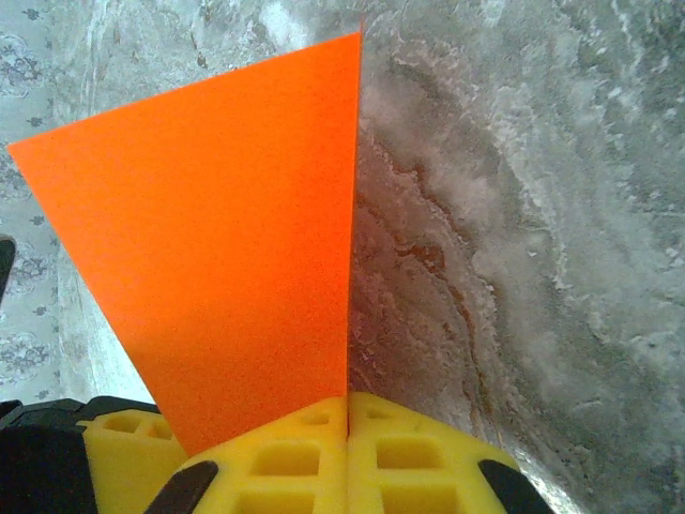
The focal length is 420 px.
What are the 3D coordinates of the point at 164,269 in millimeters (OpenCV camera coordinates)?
(-47, 3, 110)

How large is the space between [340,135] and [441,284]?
0.045 meters

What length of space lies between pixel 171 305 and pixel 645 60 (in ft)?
0.380

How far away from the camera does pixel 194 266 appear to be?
110mm

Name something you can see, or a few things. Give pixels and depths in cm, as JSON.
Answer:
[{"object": "paper", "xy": [236, 236], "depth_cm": 10.8}]

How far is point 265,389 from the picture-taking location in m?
0.115

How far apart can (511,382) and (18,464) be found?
14.0 centimetres

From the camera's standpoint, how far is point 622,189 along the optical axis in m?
0.074

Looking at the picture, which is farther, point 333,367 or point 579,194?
point 333,367

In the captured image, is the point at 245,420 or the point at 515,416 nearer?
the point at 515,416

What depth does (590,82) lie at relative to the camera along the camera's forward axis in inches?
3.04

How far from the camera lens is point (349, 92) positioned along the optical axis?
10.2cm

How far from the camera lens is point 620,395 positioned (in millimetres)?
76

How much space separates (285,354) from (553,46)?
94 mm

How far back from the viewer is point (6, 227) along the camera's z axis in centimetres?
47.8

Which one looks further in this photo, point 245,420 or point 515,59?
point 245,420

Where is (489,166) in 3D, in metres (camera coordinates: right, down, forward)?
(0.032, -0.020, 0.093)

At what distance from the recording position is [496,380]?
0.094 m
